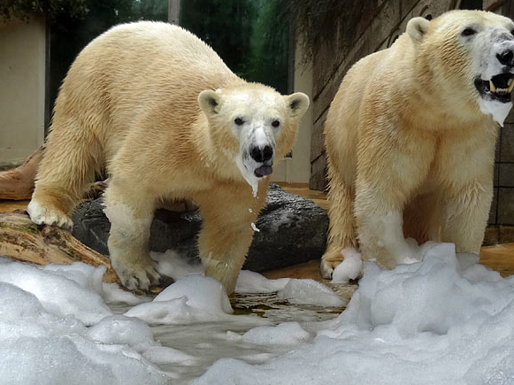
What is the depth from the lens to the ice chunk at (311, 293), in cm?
349.6
